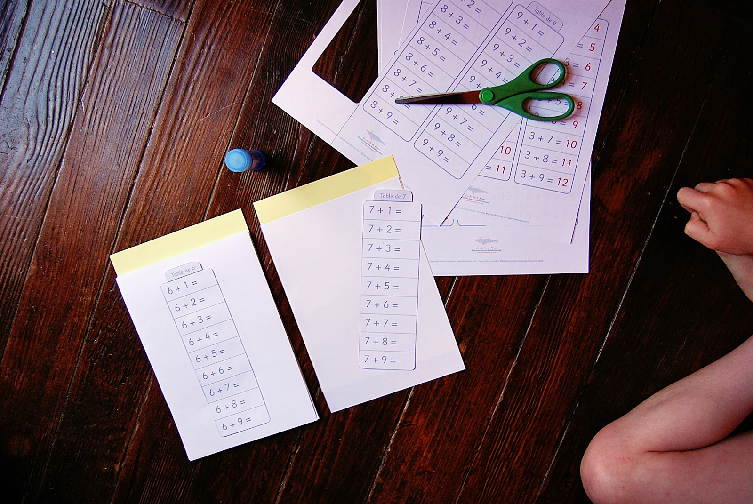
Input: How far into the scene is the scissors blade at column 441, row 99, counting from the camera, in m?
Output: 0.600 m, roughly.
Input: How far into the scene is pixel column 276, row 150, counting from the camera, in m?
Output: 0.614 m, roughly.
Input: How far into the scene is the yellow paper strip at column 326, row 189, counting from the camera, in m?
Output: 0.611 m, roughly.
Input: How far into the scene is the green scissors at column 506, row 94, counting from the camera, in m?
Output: 0.601 m, roughly.
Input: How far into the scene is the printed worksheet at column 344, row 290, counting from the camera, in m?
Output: 0.615 m, roughly.
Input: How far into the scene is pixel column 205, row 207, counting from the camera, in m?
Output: 0.617 m, roughly.
